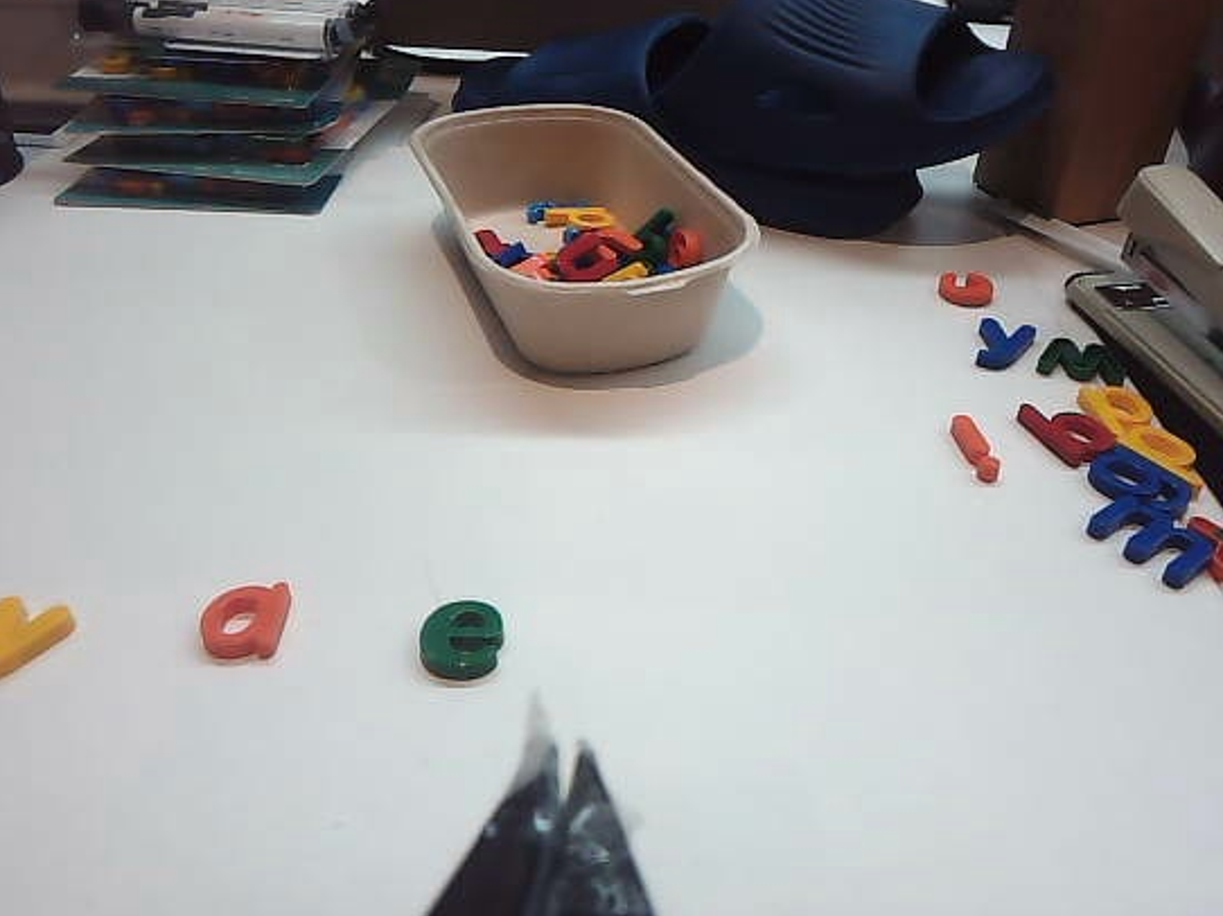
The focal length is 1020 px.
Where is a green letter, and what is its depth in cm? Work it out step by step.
Location: (463, 639)
Edges: (418, 641), (504, 641)
Apparent span = 504 - 418 = 86 px
Actual span ≈ 2.3 cm
Depth = focal length · actual span / apparent span = 1020 · 2.3 / 86 = 27.3 cm
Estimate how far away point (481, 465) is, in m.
0.349
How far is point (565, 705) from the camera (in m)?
0.268
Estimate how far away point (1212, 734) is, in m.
0.269
